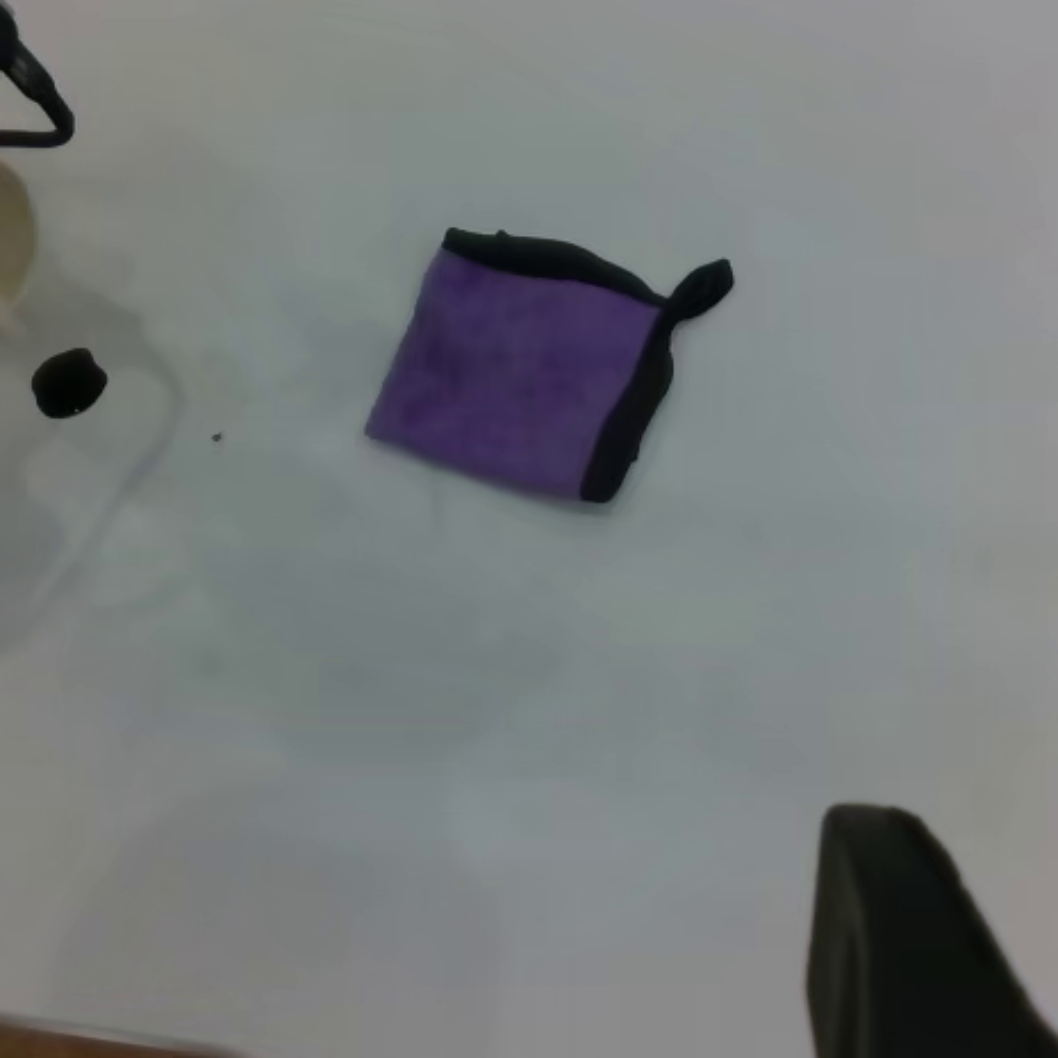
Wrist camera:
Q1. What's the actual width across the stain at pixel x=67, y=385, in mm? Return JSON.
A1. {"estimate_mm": 29}

